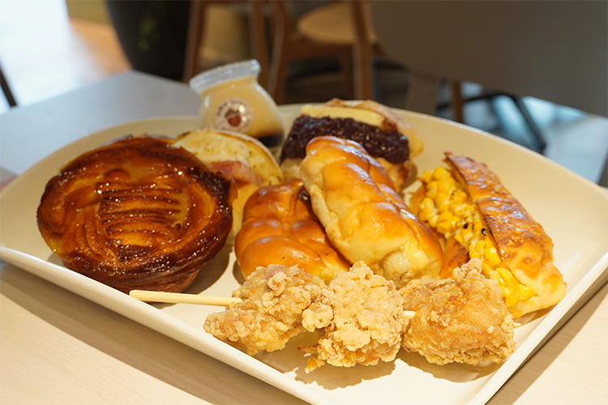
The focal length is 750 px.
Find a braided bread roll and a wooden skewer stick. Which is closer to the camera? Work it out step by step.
Braided bread roll: pixel (366, 212), depth ~ 37.8 cm
Wooden skewer stick: pixel (182, 298), depth ~ 33.9 cm
Depths: 33.9 < 37.8
Answer: wooden skewer stick
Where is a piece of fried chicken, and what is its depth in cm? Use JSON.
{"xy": [267, 309], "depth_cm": 32.8}
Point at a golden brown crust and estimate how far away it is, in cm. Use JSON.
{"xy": [136, 215], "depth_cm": 39.8}
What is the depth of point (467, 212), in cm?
40.4
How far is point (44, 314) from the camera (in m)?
0.395
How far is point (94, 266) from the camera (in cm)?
37.2
